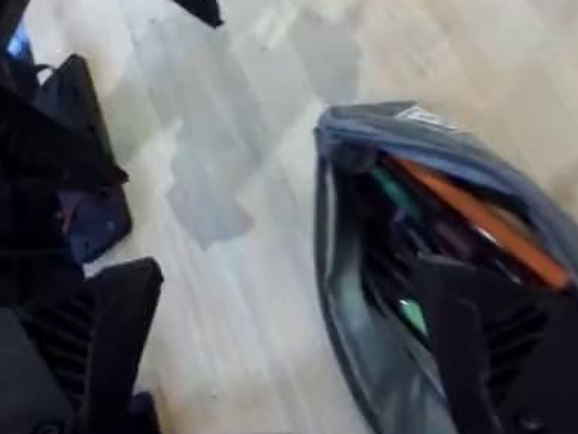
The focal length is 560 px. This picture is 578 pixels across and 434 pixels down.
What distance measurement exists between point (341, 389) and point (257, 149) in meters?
0.18

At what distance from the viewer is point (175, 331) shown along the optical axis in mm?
425

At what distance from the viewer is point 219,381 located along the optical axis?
1.295 feet

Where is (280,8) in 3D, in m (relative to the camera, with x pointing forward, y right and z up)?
(0.419, -0.006, 0.156)

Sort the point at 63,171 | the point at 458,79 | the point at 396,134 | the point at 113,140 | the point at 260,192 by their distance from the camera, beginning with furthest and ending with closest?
1. the point at 113,140
2. the point at 260,192
3. the point at 458,79
4. the point at 63,171
5. the point at 396,134

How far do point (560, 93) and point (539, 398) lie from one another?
232mm

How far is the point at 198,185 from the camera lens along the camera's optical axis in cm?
43.6

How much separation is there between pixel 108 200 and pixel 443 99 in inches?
11.40

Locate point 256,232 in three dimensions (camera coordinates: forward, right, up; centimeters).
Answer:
(39.8, -2.4, -1.1)

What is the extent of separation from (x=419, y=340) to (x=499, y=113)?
0.14m

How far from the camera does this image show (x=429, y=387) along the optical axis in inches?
10.36

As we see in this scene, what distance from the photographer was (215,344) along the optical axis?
0.40 m

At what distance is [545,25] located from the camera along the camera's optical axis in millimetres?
312

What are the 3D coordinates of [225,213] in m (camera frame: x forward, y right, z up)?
(0.416, -0.047, 0.002)

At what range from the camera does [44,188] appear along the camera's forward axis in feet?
0.98

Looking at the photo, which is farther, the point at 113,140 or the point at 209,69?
the point at 113,140

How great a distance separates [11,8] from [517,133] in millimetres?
280

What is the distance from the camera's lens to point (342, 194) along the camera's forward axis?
0.27 m

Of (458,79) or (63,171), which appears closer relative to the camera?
(63,171)

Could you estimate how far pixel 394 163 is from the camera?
295 mm

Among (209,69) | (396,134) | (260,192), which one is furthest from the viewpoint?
(209,69)

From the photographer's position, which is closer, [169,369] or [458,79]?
[458,79]

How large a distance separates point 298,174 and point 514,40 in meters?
0.15
